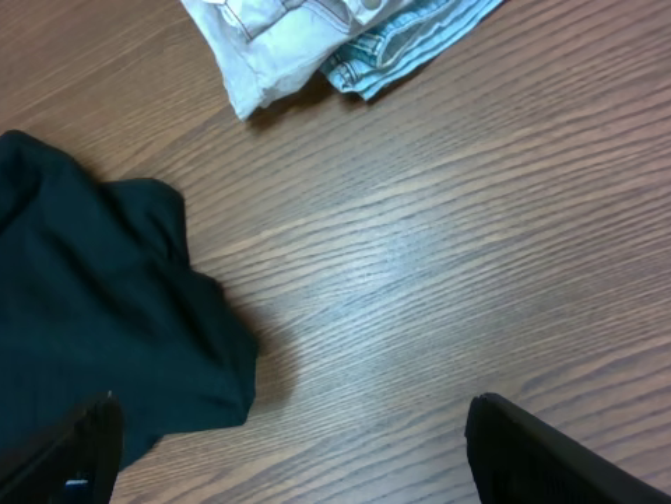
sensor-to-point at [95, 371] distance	345 mm
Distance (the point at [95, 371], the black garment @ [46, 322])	58 mm
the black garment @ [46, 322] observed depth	349 mm
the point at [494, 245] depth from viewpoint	333 mm
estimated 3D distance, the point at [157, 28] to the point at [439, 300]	354 mm
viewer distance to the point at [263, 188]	369 mm
